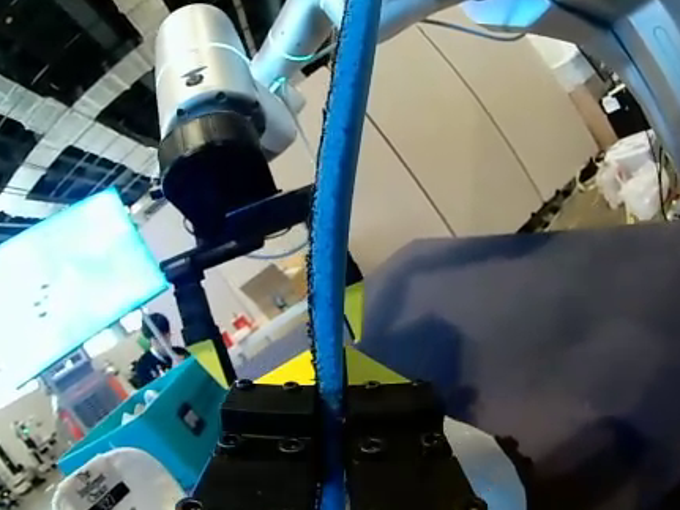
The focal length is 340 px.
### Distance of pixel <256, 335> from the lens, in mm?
1867 mm.

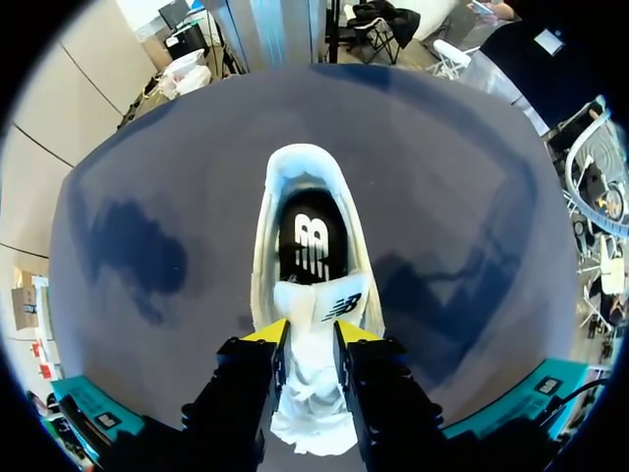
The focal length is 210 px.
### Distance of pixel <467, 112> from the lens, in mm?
264 mm.

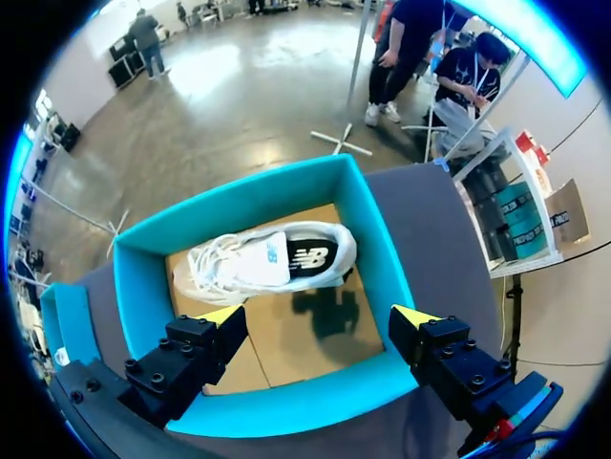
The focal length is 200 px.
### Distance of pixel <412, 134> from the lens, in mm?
1472 mm.

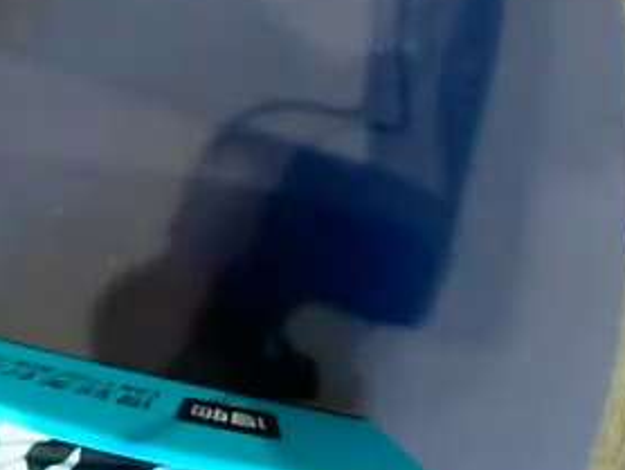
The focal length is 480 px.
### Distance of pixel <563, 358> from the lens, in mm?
361 mm.

